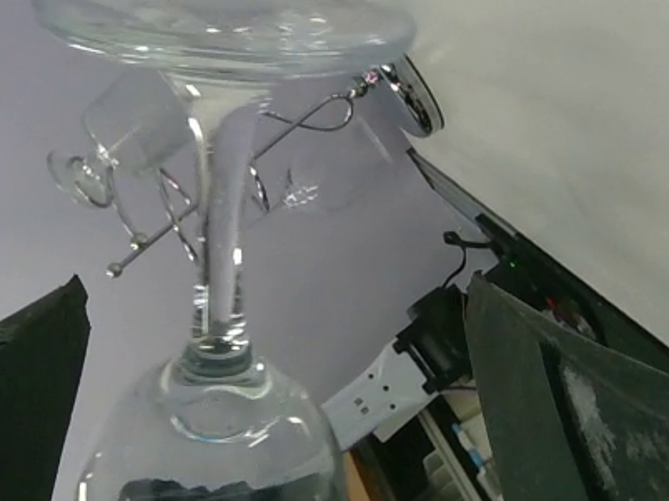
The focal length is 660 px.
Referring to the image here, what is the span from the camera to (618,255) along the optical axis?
0.387 m

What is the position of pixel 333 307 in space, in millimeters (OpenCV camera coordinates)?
(-2, 81, 960)

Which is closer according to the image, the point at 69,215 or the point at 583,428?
the point at 583,428

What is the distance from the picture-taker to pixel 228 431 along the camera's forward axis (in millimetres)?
157

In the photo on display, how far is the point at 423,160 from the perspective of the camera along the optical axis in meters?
0.822

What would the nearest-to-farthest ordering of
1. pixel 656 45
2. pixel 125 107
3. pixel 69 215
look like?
pixel 656 45, pixel 125 107, pixel 69 215

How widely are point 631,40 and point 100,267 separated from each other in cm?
76.0

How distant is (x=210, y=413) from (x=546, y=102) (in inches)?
9.08

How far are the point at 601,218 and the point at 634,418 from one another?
31.6cm

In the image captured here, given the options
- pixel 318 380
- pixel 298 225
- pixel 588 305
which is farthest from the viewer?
pixel 318 380

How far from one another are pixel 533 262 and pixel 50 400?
543mm

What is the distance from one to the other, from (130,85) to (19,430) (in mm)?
378

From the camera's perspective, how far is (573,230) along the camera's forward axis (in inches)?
17.09

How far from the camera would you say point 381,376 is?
2.116 ft

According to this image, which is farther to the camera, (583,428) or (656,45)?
(656,45)

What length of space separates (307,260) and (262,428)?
0.757m

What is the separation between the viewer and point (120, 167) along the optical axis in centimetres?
47.0

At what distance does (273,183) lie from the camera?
85.7 cm

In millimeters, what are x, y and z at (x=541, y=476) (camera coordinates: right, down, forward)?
(32, 34, 103)

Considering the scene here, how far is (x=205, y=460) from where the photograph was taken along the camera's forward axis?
15.6 centimetres

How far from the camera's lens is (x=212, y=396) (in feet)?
0.516

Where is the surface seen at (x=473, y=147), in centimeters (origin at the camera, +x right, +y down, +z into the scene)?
(11.0, -8.3, 52.2)
